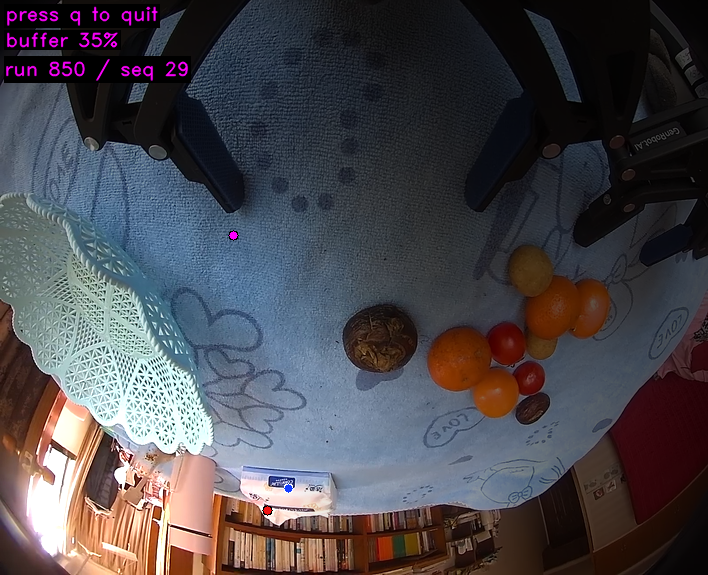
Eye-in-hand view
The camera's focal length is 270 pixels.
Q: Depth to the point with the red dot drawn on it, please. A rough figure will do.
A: 28 cm.
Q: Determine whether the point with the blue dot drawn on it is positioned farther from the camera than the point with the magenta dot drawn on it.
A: Yep
